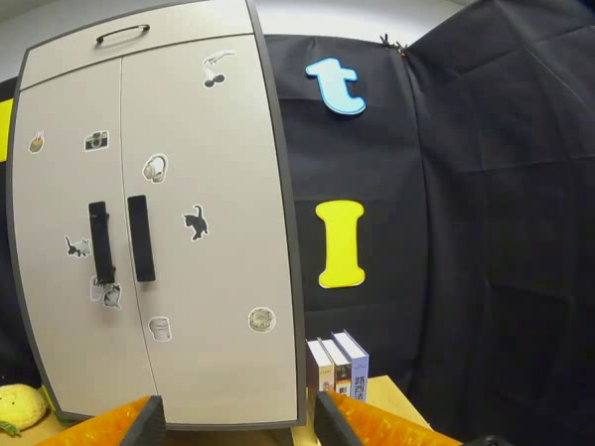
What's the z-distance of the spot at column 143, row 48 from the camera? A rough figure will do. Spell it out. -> four hundred fifty-three millimetres
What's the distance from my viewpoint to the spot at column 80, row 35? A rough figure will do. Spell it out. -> four hundred thirty-three millimetres
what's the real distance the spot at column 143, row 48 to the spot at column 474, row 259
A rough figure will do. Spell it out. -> one thousand seventy-nine millimetres
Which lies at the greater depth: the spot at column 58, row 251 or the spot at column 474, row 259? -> the spot at column 474, row 259
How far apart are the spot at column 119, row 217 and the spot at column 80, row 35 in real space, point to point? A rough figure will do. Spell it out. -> four hundred seventy-nine millimetres
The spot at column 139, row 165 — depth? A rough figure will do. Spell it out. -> four hundred forty-three millimetres
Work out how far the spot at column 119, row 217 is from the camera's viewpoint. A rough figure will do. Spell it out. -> four hundred thirty-five millimetres
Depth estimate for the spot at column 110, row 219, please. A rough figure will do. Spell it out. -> four hundred thirty-three millimetres
